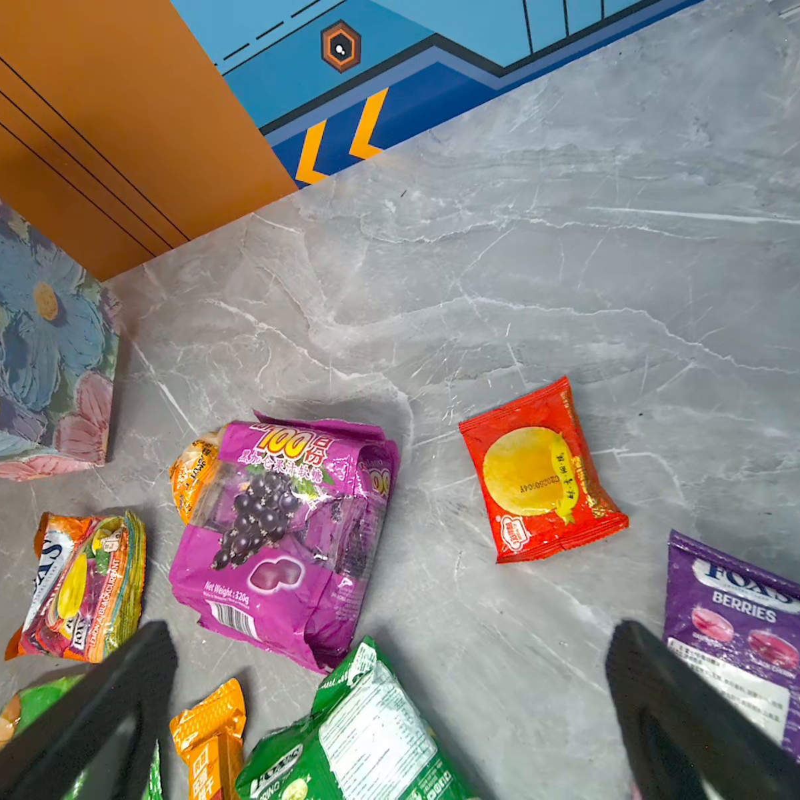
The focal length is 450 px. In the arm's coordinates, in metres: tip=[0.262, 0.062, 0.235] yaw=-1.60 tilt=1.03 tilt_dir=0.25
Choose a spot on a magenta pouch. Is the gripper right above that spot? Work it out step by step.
Magenta pouch: at (273, 562)
Where the gripper would land: (545, 657)
Error right in the image ~ -0.166 m
Error up in the image ~ 0.053 m
Image right, in the arm's axes = (cos(yaw), sin(yaw)) = (cos(-1.60), sin(-1.60)) = (-0.029, -1.000)
Image up, in the arm's axes = (-sin(yaw), cos(yaw)) = (1.000, -0.029)
Move = error right * image right + error up * image up = -0.166 * (-0.029, -1.000) + 0.053 * (1.000, -0.029) = (0.058, 0.164) m
Target = tip + move = (0.262, 0.062) + (0.058, 0.164) = (0.320, 0.226) m
Length of the move = sqrt(0.058**2 + 0.164**2) = 0.174 m
Lined up (within 0.02 m)? 0.174 >= 0.02, so no
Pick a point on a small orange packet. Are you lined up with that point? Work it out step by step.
Small orange packet: at (206, 729)
Where the gripper would land: (545, 657)
Error right in the image ~ -0.248 m
Error up in the image ~ -0.044 m
Image right, in the arm's axes = (cos(yaw), sin(yaw)) = (cos(-1.60), sin(-1.60)) = (-0.029, -1.000)
Image up, in the arm's axes = (-sin(yaw), cos(yaw)) = (1.000, -0.029)
Move = error right * image right + error up * image up = -0.248 * (-0.029, -1.000) + (-0.044) * (1.000, -0.029) = (-0.037, 0.249) m
Target = tip + move = (0.262, 0.062) + (-0.037, 0.249) = (0.225, 0.311) m
Length of the move = sqrt((-0.037)**2 + 0.249**2) = 0.252 m
Lined up (within 0.02 m)? 0.252 >= 0.02, so no
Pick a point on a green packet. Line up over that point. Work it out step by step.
Green packet: at (357, 751)
Where the gripper would land: (545, 657)
Error right in the image ~ -0.111 m
Error up in the image ~ -0.046 m
Image right, in the arm's axes = (cos(yaw), sin(yaw)) = (cos(-1.60), sin(-1.60)) = (-0.029, -1.000)
Image up, in the arm's axes = (-sin(yaw), cos(yaw)) = (1.000, -0.029)
Move = error right * image right + error up * image up = -0.111 * (-0.029, -1.000) + (-0.046) * (1.000, -0.029) = (-0.043, 0.112) m
Target = tip + move = (0.262, 0.062) + (-0.043, 0.112) = (0.219, 0.174) m
Length of the move = sqrt((-0.043)**2 + 0.112**2) = 0.120 m
Already lined up (within 0.02 m)? 0.120 >= 0.02, so no
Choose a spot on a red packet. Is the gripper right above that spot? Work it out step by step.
Red packet: at (553, 509)
Where the gripper would land: (545, 657)
Error right in the image ~ 0.020 m
Error up in the image ~ 0.079 m
Image right, in the arm's axes = (cos(yaw), sin(yaw)) = (cos(-1.60), sin(-1.60)) = (-0.029, -1.000)
Image up, in the arm's axes = (-sin(yaw), cos(yaw)) = (1.000, -0.029)
Move = error right * image right + error up * image up = 0.020 * (-0.029, -1.000) + 0.079 * (1.000, -0.029) = (0.078, -0.022) m
Target = tip + move = (0.262, 0.062) + (0.078, -0.022) = (0.340, 0.040) m
Length of the move = sqrt(0.078**2 + (-0.022)**2) = 0.081 m
Lined up (within 0.02 m)? 0.081 >= 0.02, so no
